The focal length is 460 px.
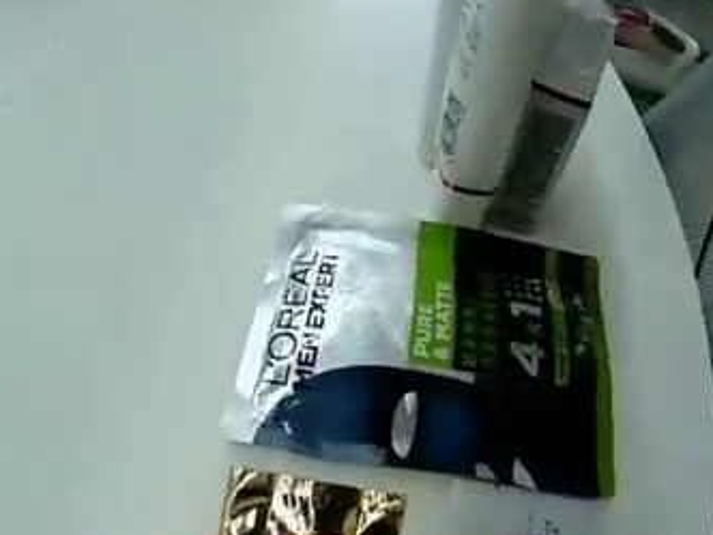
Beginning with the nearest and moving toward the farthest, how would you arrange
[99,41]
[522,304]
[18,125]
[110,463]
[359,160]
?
1. [110,463]
2. [522,304]
3. [359,160]
4. [18,125]
5. [99,41]

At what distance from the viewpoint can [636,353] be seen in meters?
0.187

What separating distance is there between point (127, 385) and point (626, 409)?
0.705ft

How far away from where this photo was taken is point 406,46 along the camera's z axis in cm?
34.5

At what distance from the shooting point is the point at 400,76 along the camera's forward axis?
31.0cm

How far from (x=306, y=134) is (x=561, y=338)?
177 mm

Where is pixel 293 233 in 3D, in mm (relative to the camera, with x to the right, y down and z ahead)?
(-29, -16, 212)

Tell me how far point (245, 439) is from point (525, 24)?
6.87 inches

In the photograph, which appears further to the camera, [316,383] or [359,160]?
[359,160]

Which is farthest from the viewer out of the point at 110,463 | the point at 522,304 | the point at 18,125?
the point at 18,125

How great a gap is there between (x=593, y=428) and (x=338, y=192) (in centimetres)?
16.3

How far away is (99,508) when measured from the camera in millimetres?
131

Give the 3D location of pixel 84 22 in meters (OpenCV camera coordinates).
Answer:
(-0.306, -0.318, 0.421)

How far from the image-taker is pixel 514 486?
0.147m

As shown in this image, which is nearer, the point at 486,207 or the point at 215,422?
the point at 215,422

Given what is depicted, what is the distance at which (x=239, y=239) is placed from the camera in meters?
0.209

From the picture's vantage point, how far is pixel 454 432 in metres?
0.157

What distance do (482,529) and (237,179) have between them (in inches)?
7.93

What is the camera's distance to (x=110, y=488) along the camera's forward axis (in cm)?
13.6

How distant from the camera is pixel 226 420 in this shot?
0.157 metres

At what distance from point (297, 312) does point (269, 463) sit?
0.063 m

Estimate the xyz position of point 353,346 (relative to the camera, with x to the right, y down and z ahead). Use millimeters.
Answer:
(-1, 31, 176)

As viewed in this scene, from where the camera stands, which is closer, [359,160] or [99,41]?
[359,160]
